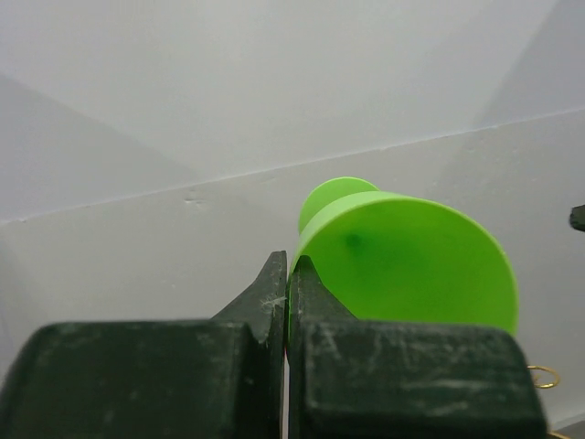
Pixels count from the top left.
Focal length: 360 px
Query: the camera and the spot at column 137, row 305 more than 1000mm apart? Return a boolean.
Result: false
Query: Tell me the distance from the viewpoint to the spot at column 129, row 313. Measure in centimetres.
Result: 55.3cm
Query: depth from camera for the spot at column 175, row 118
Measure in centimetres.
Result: 54.8cm
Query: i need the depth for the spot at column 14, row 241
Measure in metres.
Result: 0.519m
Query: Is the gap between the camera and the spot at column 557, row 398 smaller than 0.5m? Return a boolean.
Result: false
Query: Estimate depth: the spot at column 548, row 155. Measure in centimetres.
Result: 65.0cm
